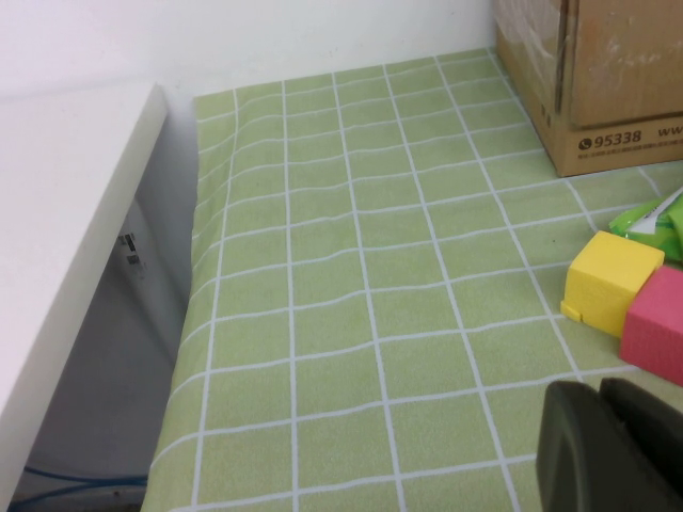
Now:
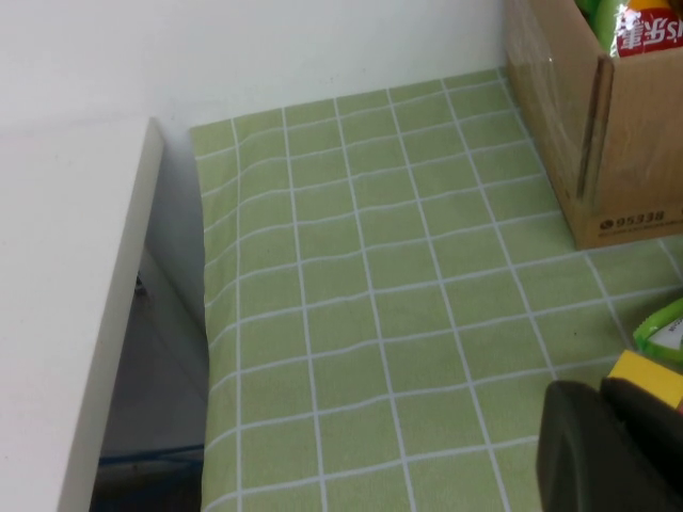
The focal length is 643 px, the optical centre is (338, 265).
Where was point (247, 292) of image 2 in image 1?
[233, 216]
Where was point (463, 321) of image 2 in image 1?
[443, 234]
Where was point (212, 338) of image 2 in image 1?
[196, 261]
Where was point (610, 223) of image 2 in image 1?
[589, 142]
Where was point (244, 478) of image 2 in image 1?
[215, 360]
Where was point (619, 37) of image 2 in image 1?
out of view
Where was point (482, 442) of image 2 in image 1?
[456, 327]
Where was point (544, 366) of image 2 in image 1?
[521, 266]
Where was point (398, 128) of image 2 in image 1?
[391, 93]
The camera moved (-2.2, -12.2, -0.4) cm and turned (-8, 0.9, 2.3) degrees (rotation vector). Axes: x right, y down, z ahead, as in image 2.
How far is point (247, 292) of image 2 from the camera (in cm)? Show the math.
Match in image 1: (233, 216)
Lens distortion: small
With the camera's turn undone = (233, 216) rotated by (8, -0.9, -2.3) degrees = (217, 128)
Shift in y = 128 - 292 = -164 px
Pixels from centre = 128 - 265 = -137 px
Depth = (focal length × move down - pixels from centre × move ahead) / shift = (643 × (-12.2) - (-137) × (-0.4)) / (-164) = (-7844.6 - 54.8) / (-164) = -7899.4 / (-164) = 48.2 cm
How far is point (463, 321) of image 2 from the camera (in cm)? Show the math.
Match in image 1: (443, 234)
Lens distortion: small
With the camera's turn undone = (443, 234) rotated by (8, -0.9, -2.3) degrees = (431, 139)
Shift in y = 139 - 321 = -182 px
Pixels from centre = 139 - 265 = -126 px
Depth = (focal length × move down - pixels from centre × move ahead) / shift = (643 × (-12.2) - (-126) × (-0.4)) / (-182) = (-7844.6 - 50.4) / (-182) = -7895 / (-182) = 43.4 cm
